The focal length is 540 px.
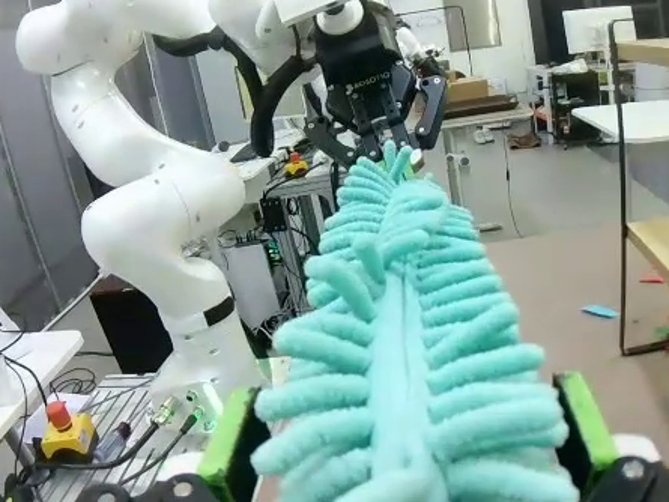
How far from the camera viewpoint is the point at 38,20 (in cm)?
67.7

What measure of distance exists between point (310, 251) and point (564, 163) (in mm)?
2818

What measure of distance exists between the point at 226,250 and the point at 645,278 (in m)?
2.003

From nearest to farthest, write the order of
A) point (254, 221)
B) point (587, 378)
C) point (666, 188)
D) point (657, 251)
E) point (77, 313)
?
point (657, 251) → point (587, 378) → point (254, 221) → point (666, 188) → point (77, 313)

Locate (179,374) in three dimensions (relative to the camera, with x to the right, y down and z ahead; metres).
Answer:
(-0.241, 0.191, 0.800)

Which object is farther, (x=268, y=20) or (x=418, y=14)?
(x=418, y=14)

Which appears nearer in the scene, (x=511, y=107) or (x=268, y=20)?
(x=268, y=20)

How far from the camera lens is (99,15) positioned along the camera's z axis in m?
0.653

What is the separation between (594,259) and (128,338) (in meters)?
2.037

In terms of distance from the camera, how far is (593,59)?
14.950ft

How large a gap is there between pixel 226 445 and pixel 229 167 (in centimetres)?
70.9

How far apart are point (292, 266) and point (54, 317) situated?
2314mm

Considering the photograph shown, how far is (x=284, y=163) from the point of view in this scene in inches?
93.29

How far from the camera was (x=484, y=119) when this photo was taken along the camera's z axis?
78.55 inches

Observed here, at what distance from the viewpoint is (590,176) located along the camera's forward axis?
3.796 m

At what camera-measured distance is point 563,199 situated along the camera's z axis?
11.312ft

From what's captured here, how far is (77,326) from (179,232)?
3057 millimetres

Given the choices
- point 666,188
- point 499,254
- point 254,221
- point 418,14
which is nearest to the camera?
point 499,254

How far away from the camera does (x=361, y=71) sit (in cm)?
44.9

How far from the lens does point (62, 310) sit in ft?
12.208

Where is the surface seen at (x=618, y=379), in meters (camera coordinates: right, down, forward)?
(0.299, 0.139, 0.508)

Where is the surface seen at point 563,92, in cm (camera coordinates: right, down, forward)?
(214.9, -151.0, 465.2)

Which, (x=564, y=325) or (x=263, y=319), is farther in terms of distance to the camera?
(x=263, y=319)
